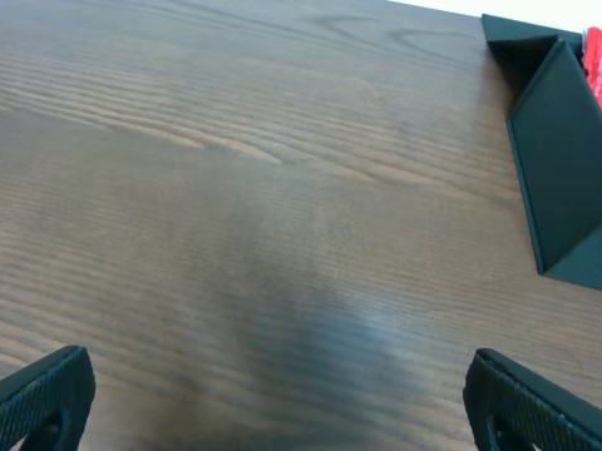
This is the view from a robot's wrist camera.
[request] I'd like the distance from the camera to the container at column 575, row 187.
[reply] 263 mm
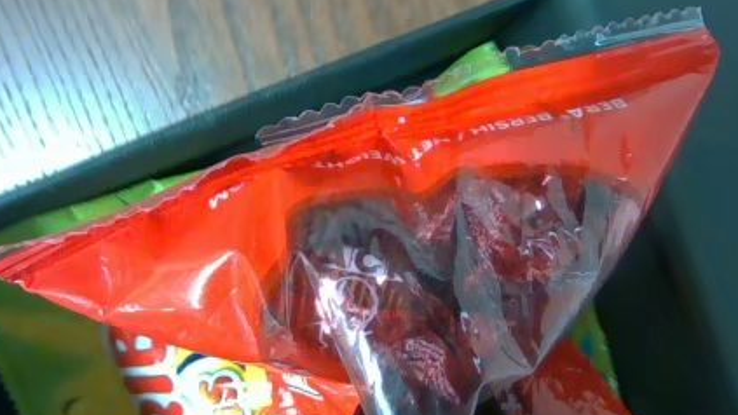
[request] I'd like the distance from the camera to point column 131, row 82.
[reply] 193 mm
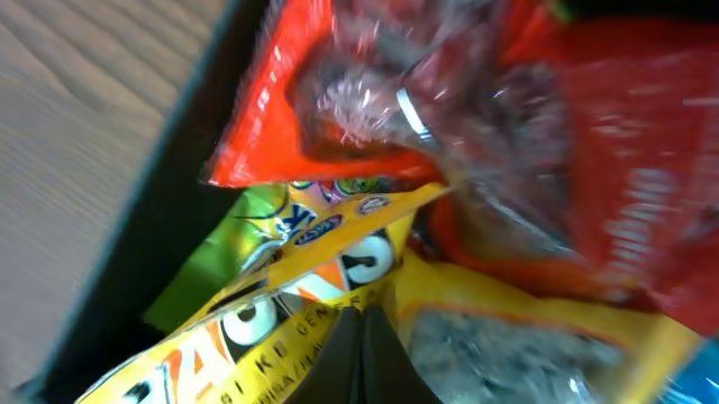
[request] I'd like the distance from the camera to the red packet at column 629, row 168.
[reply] 84 mm
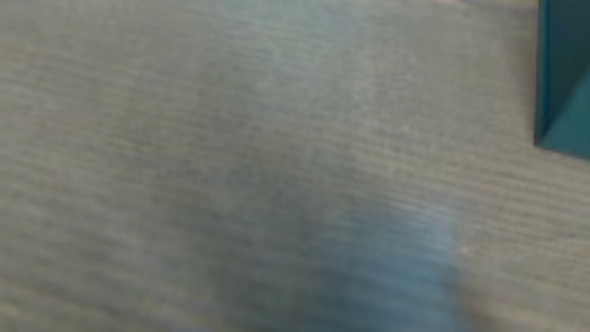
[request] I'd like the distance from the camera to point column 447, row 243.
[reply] 243 mm
